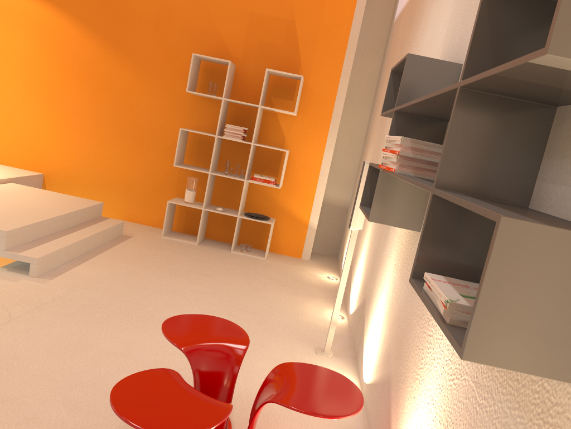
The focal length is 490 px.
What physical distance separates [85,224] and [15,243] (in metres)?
1.07

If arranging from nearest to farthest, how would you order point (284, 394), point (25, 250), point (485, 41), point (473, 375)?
point (485, 41), point (473, 375), point (284, 394), point (25, 250)

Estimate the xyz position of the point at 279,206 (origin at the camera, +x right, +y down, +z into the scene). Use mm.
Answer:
(-68, -94, 5745)

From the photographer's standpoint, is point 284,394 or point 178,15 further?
point 178,15

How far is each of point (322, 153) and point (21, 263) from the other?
324cm

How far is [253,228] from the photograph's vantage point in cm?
580

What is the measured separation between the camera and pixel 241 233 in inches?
229

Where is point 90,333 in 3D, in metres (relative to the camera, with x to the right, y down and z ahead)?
(-1.16, 0.71, 2.94)

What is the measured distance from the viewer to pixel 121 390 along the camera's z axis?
1635mm

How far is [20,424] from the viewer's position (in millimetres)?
2042

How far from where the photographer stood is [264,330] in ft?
11.6

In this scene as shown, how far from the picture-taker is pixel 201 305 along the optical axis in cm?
373

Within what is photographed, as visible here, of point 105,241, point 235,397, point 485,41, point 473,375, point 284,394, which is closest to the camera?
point 485,41

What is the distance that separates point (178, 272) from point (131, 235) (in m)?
1.18

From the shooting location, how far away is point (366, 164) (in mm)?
3113

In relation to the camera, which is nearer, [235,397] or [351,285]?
[235,397]

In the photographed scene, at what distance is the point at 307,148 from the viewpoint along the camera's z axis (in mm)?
5629

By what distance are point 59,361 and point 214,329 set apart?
941 millimetres

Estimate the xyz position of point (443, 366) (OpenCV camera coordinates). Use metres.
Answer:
(0.53, 0.51, 1.68)

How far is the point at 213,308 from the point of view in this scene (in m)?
3.74

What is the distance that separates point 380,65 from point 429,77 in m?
3.88

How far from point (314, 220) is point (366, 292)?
230 centimetres

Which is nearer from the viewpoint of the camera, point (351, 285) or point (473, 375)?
point (473, 375)
